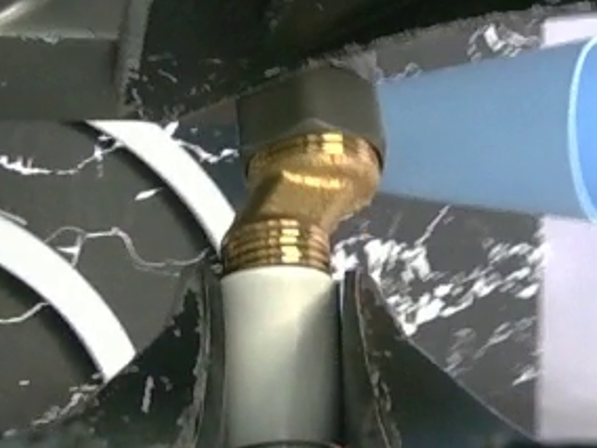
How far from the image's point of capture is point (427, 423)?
0.091 meters

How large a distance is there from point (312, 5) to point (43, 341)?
0.203 meters

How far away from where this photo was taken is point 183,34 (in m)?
0.141

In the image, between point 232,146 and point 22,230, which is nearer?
point 22,230

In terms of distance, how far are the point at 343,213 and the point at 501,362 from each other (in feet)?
1.565

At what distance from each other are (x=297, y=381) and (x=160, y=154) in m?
0.213

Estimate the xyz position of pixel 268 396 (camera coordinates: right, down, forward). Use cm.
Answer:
(-0.5, 2.6, 12.6)

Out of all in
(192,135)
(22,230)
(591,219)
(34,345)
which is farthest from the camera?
(591,219)

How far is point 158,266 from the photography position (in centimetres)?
33.8

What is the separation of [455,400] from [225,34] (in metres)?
0.076

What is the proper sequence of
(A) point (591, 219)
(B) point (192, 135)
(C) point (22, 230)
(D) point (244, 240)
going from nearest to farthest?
(D) point (244, 240) < (C) point (22, 230) < (B) point (192, 135) < (A) point (591, 219)

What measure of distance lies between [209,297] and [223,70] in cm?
4.6

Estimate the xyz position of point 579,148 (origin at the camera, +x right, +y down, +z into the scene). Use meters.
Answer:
(0.145, -0.039, 0.423)

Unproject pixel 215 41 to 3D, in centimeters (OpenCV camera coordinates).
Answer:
(-1.5, -3.2, 14.3)

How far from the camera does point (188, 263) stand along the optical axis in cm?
35.1

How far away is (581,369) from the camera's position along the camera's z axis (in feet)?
2.110

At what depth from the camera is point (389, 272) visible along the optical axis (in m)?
0.478

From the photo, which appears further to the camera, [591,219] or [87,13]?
[591,219]

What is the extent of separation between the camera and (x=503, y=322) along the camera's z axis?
601 millimetres

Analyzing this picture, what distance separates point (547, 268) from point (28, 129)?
1.569 ft

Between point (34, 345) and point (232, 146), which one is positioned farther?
point (232, 146)

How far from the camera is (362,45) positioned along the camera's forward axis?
140 mm

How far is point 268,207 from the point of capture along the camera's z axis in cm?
14.5
